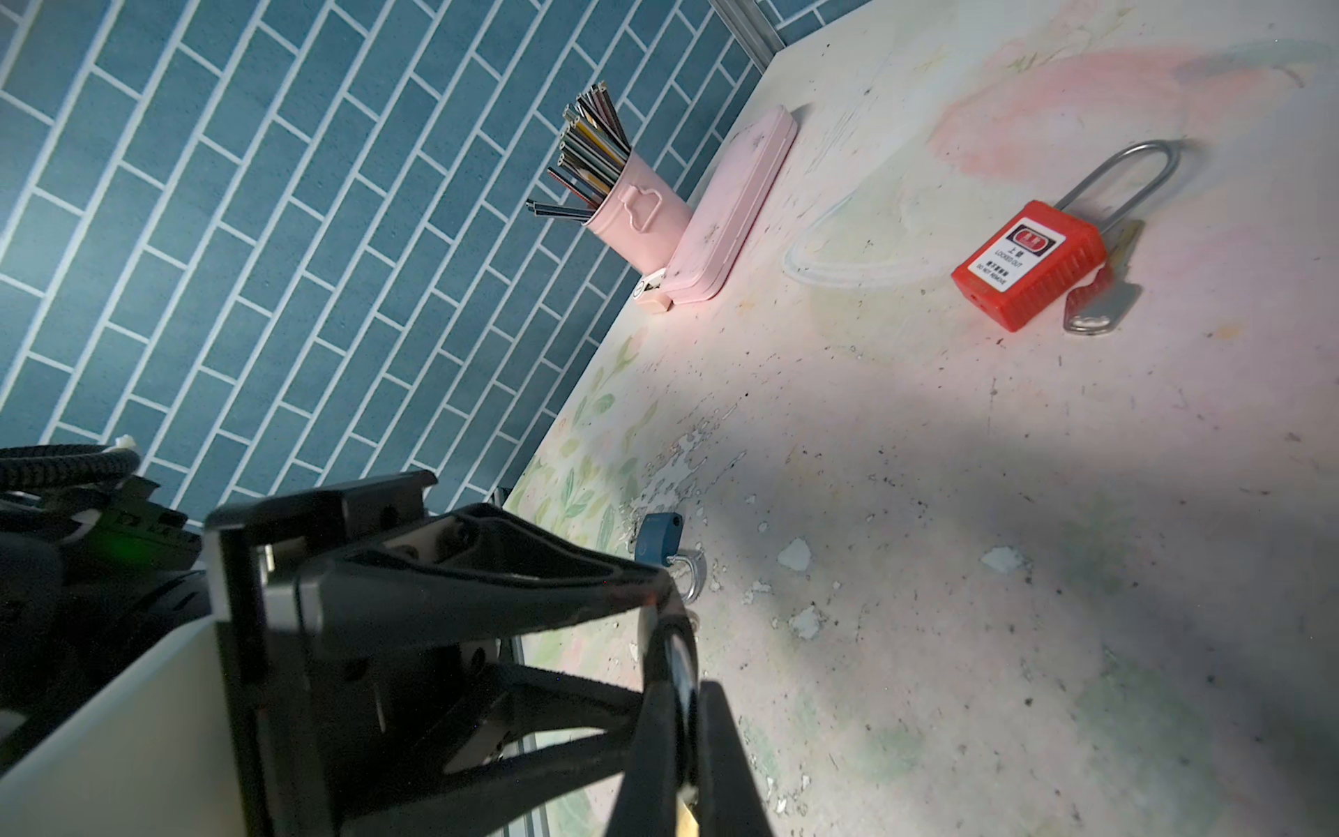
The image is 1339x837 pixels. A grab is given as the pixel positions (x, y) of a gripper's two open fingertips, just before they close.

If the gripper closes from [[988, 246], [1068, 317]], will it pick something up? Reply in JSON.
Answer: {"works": true}

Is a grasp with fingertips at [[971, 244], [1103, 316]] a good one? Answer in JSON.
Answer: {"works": true}

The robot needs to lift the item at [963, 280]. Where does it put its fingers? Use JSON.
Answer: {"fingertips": [[963, 329], [1099, 215]]}

